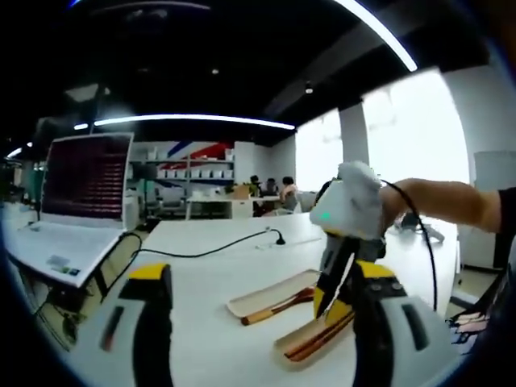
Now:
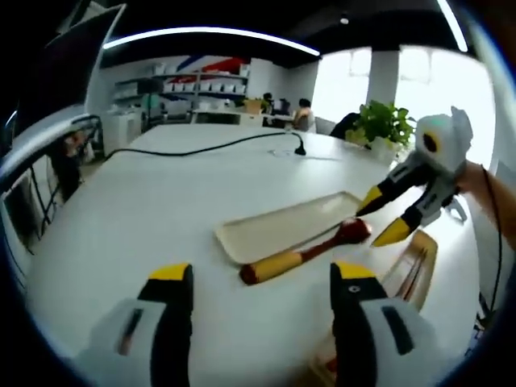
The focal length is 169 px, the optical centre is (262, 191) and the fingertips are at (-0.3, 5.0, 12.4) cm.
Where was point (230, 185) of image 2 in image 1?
[231, 278]
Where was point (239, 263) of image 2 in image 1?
[240, 316]
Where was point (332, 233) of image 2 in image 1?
[294, 297]
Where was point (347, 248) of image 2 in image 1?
[304, 304]
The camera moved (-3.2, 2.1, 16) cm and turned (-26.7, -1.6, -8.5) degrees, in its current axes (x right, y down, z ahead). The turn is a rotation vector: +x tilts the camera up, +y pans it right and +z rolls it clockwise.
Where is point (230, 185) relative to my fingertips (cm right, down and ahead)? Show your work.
Same point in image 1: (231, 278)
Lens distortion: too large to triangulate
Depth ≈ 25.6 cm
Right of the camera = (x − centre x) × depth ÷ focal length = (230 − 262) × 25.6 ÷ 169 = -4.8 cm
Down from the camera = (y − centre y) × depth ÷ focal length = (185 − 191) × 25.6 ÷ 169 = -0.9 cm
From the fingertips = (right, down, depth) − fingertips = (-4.8, -0.9, 25.6) − (-0.3, 5.0, 12.4) = (-4.5, -5.9, 13.2) cm
Between the fingers? no
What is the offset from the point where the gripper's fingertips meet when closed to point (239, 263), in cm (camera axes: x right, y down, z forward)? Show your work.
Same point in image 1: (240, 316)
Lens distortion: too large to triangulate
Depth ≈ 13.0 cm
Right of the camera ≈ -2.0 cm
Down from the camera ≈ 5.9 cm
From the fingertips = (right, down, depth) − fingertips = (-2.0, 5.9, 13.0) − (-0.3, 5.0, 12.4) = (-1.7, 0.9, 0.6) cm
Between the fingers? maybe
